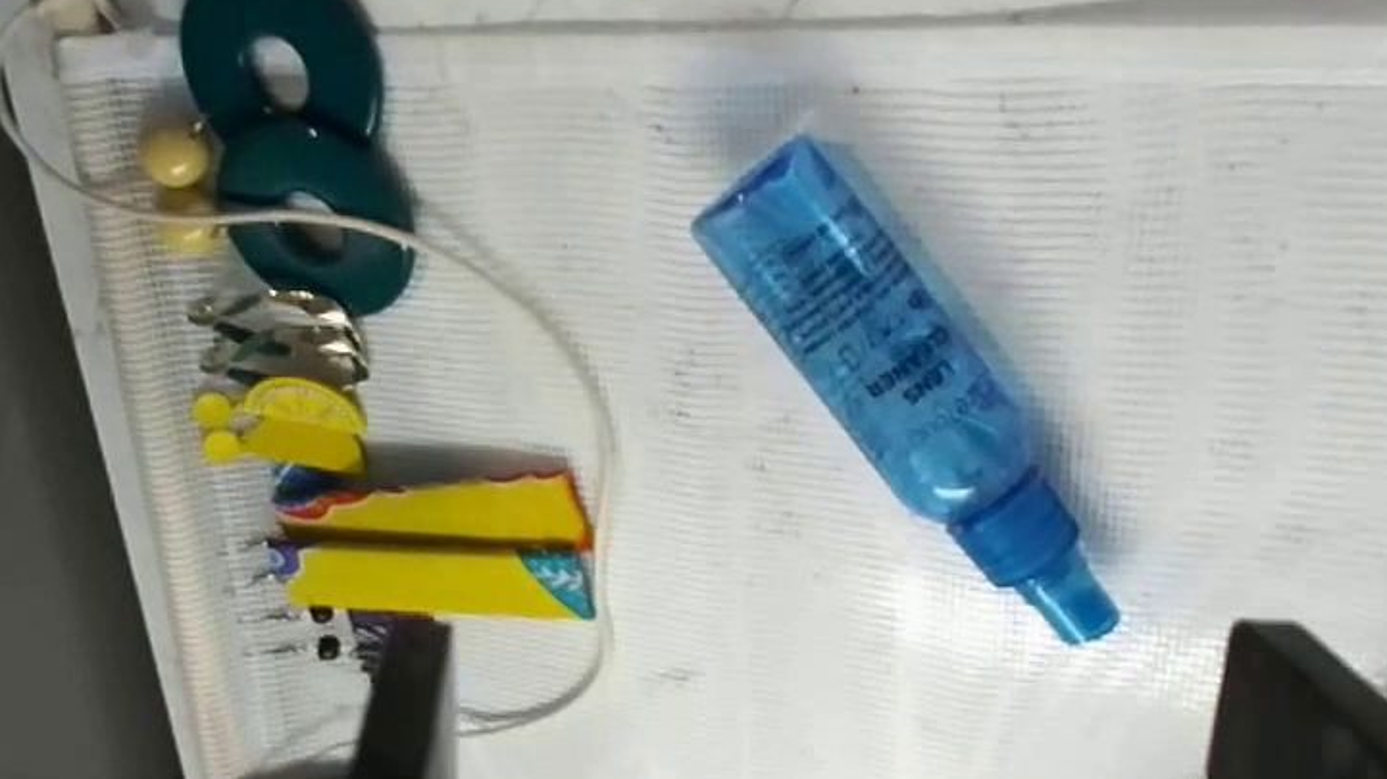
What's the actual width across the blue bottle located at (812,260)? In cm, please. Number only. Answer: 3.0
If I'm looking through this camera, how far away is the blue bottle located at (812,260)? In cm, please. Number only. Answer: 28.0
